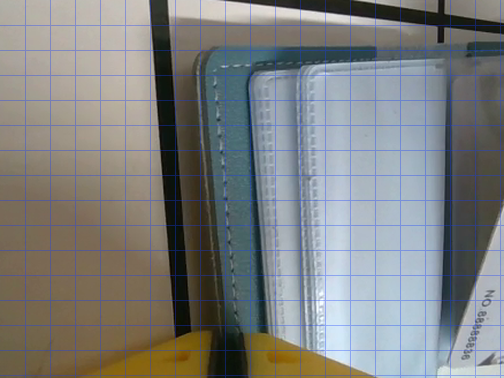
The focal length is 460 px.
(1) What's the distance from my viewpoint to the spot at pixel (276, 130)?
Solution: 85 mm.
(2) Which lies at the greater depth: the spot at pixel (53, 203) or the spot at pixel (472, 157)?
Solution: The spot at pixel (472, 157).
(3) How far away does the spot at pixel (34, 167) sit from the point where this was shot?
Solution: 72 mm.
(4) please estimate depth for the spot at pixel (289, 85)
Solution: 85 mm.
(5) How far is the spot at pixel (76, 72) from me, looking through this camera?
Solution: 75 mm.
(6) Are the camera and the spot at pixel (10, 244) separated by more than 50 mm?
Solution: Yes.
